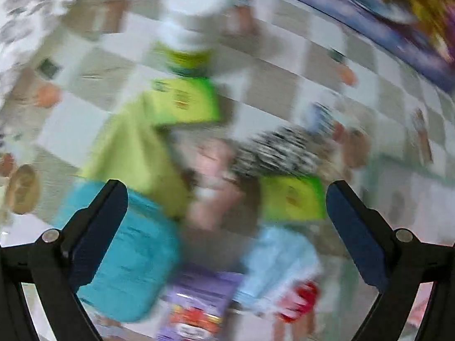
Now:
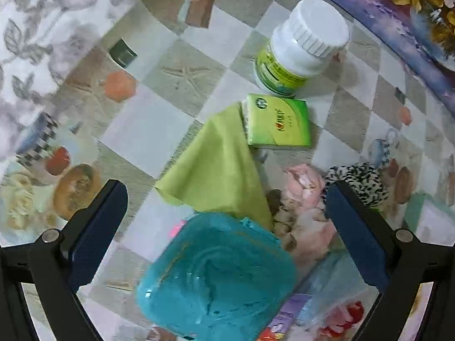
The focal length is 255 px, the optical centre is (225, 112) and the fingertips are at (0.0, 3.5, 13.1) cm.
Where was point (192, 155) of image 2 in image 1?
[106, 144]
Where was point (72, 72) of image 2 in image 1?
[12, 91]
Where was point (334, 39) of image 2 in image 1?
[202, 9]
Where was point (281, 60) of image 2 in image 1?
[171, 43]
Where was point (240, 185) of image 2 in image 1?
[148, 165]
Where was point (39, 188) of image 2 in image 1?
out of view
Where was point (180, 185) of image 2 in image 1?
[100, 172]
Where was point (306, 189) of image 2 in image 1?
[211, 161]
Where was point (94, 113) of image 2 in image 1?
[30, 121]
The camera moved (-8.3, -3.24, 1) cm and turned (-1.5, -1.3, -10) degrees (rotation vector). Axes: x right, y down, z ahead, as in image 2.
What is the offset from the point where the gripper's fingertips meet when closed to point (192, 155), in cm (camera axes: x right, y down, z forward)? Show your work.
Same point in image 1: (106, 144)
Lens distortion: too large to triangulate
Depth by eye ≈ 21.6 cm
Right of the camera = (x − centre x) × depth / focal length = (192 − 225) × 21.6 / 255 = -2.8 cm
Down from the camera = (y − centre y) × depth / focal length = (155 − 112) × 21.6 / 255 = 3.6 cm
Offset = (right, down, depth) − fingertips = (-2.8, 3.6, 21.6) − (0.0, 3.5, 13.1) = (-2.8, 0.1, 8.5) cm
Between the fingers? no
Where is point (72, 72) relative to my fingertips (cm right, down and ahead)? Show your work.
Same point in image 1: (12, 91)
Lens distortion: too large to triangulate
Depth by eye ≈ 19.4 cm
Right of the camera ≈ -13.5 cm
Down from the camera ≈ -3.6 cm
Offset = (right, down, depth) − fingertips = (-13.5, -3.6, 19.4) − (0.0, 3.5, 13.1) = (-13.5, -7.1, 6.3) cm
Between the fingers? no
